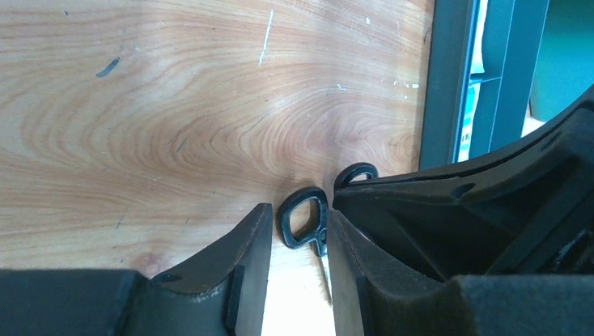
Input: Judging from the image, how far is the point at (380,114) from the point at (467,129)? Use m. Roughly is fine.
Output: 0.11
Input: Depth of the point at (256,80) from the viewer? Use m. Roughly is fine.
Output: 0.15
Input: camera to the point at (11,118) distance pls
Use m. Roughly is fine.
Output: 0.10
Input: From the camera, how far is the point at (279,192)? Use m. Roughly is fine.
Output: 0.18
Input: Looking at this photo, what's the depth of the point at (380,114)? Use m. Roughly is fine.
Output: 0.22
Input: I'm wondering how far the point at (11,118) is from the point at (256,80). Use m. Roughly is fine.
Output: 0.09
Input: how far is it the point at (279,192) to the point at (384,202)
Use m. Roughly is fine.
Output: 0.05
